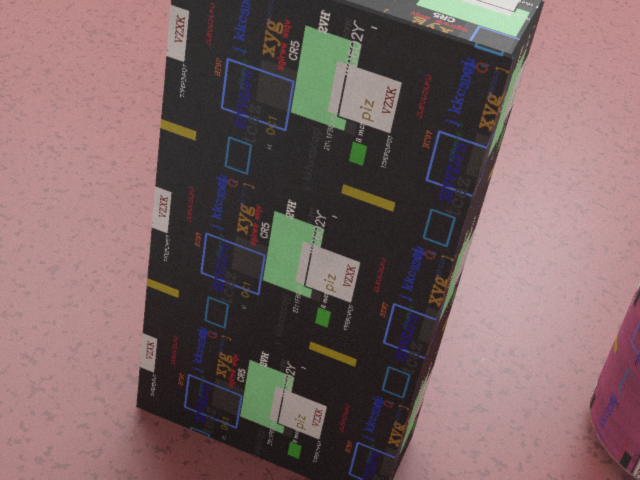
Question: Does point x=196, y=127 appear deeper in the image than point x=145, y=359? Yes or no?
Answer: No.

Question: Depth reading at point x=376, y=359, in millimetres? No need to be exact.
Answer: ~376 millimetres.

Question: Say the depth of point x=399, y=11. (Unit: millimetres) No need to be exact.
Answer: ~311 millimetres.

